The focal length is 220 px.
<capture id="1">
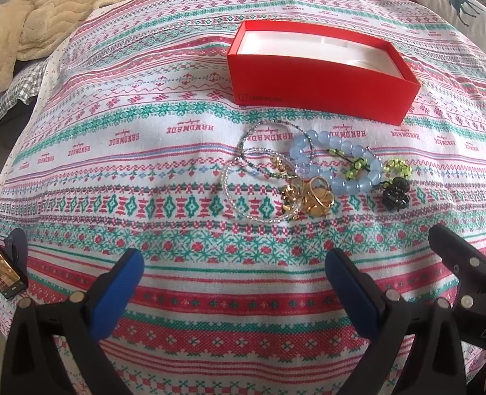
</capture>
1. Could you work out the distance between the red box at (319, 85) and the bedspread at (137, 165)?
17.2 cm
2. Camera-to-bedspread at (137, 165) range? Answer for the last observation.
17.1 cm
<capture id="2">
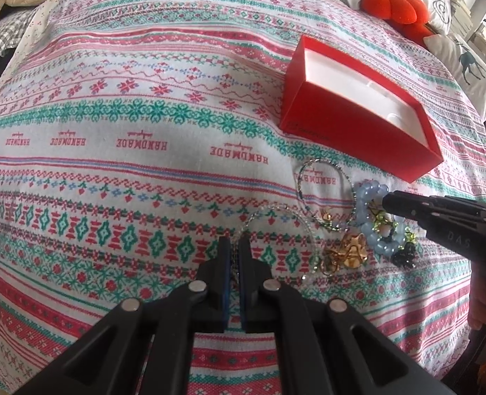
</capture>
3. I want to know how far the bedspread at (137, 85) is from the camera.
13.7 cm
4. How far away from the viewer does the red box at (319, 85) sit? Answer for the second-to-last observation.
15.8 cm
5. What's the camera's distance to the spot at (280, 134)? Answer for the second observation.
17.8 cm
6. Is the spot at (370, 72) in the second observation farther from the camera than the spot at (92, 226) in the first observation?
Yep
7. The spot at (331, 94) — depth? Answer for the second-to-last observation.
16.2 cm
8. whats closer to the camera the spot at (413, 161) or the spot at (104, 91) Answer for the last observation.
The spot at (104, 91)
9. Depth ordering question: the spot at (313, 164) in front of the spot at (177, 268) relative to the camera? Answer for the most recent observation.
Nope
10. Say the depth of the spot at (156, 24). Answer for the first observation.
29.8 cm
